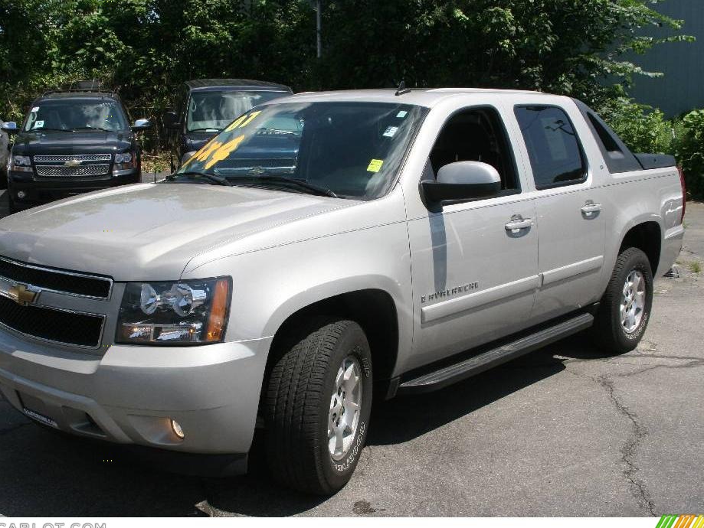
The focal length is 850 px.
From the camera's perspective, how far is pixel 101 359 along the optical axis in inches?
132

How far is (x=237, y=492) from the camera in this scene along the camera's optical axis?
3.96 m

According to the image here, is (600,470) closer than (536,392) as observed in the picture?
Yes

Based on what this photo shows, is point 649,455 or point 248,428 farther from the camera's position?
point 649,455

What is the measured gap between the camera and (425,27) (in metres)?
15.0

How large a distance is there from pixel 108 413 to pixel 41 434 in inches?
56.9

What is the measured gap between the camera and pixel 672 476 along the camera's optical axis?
424cm

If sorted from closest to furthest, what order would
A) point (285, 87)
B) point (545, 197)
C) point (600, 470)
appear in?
point (600, 470)
point (545, 197)
point (285, 87)

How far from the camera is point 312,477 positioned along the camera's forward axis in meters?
3.72

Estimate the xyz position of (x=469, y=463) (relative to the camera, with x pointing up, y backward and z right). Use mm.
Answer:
(-1021, -4345, 599)

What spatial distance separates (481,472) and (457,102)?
2040mm

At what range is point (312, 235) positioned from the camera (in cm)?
375

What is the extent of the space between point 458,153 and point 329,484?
2.20 m

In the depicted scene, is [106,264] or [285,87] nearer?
[106,264]

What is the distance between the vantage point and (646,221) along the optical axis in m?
6.20

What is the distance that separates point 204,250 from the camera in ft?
11.1

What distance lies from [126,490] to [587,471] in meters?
2.26

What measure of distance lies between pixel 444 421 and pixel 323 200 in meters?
1.61

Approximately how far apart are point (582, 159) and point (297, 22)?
18.0 meters

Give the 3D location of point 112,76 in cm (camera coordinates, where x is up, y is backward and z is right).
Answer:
(491, -2198, -624)

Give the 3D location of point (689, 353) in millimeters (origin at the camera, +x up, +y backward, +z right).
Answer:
(-674, -6430, 2547)

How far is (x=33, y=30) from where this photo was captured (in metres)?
22.2

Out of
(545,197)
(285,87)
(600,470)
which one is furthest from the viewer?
(285,87)
